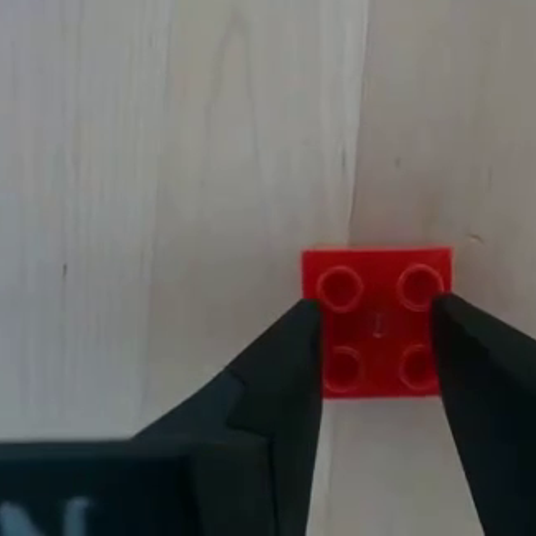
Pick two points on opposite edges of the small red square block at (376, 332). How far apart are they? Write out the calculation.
True size ~ 3.1 cm
Endpoints: (376, 248), (376, 396)
Size in the image = 396 - 248 = 148 px
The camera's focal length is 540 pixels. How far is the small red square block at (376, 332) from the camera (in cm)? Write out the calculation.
Distance from the camera = focal length * true size / size in the image = 540 * 3.1 / 148 = 11.3 cm
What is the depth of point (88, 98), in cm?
12.5
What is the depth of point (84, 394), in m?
0.13
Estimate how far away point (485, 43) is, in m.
0.12
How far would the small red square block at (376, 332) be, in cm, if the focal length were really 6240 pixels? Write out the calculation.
Distance from the camera = focal length * true size / size in the image = 6240 * 3.1 / 148 = 130.7 cm
